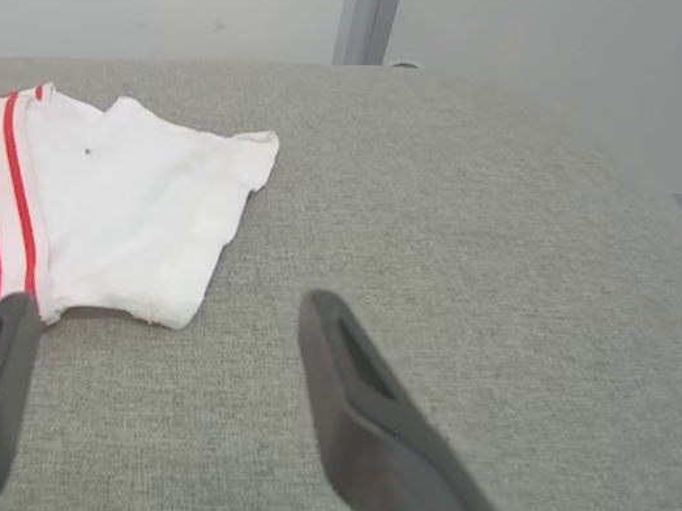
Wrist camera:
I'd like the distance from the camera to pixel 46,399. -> 0.184 m.
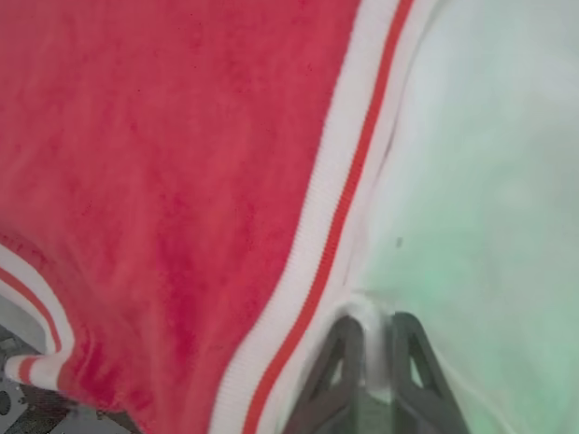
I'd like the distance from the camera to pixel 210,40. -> 0.138 m.
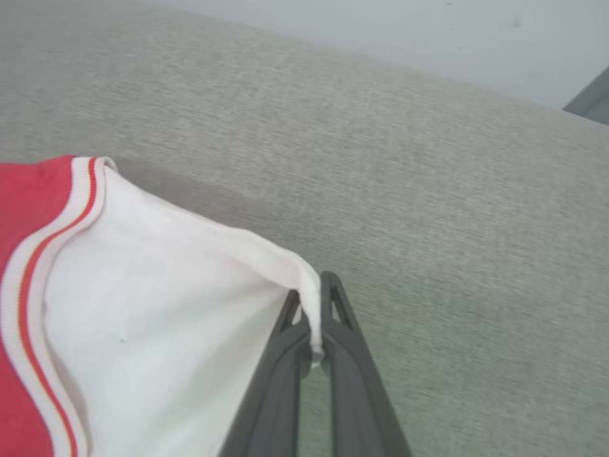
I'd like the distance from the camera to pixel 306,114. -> 0.208 m.
